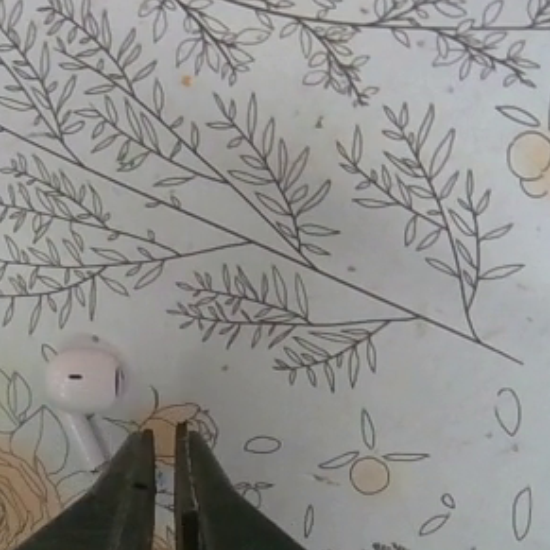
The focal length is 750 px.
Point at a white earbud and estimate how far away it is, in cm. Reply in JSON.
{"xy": [84, 377], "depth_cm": 18.0}
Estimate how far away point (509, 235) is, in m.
0.15
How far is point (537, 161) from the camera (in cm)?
15.0
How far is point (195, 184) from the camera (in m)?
0.16
